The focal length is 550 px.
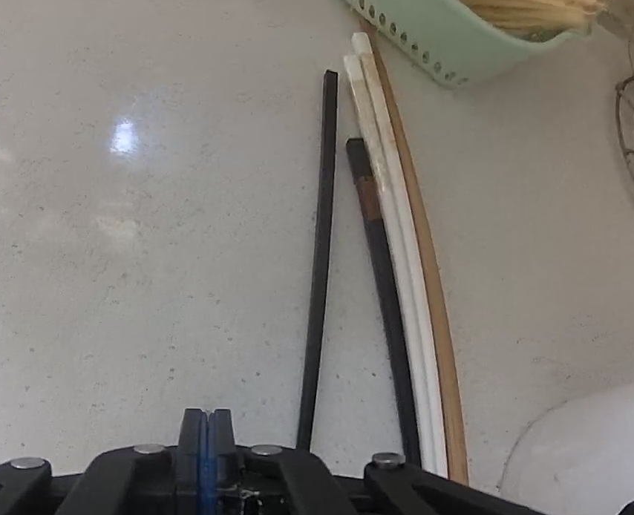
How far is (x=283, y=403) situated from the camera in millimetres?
190

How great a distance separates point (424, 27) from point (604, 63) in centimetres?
18.7

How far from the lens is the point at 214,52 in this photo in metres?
0.239

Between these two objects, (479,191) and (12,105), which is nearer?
(12,105)

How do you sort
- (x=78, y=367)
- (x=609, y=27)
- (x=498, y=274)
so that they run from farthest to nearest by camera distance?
(x=609, y=27)
(x=498, y=274)
(x=78, y=367)

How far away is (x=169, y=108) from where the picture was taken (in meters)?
0.221

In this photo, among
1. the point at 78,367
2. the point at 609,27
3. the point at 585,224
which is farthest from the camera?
the point at 609,27

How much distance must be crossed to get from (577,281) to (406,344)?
0.104 m

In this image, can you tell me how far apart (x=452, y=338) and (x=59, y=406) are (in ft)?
0.494

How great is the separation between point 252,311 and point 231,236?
0.098 ft

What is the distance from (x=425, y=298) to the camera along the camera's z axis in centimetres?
21.8

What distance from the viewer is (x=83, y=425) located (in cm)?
16.8

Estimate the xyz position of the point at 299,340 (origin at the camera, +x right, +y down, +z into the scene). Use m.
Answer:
(-0.006, 0.030, 0.200)

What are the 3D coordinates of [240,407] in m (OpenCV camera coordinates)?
(-0.026, 0.051, 0.185)

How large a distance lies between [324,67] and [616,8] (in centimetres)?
26.2

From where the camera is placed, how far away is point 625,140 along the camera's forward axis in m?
0.304

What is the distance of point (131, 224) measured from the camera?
0.198 meters

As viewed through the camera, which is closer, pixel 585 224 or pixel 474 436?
pixel 474 436

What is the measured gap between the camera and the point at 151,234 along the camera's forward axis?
0.199m

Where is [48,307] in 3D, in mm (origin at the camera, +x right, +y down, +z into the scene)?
(-93, 17, 178)

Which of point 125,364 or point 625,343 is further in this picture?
point 625,343

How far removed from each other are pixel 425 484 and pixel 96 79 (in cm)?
20.7

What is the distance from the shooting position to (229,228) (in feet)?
0.685
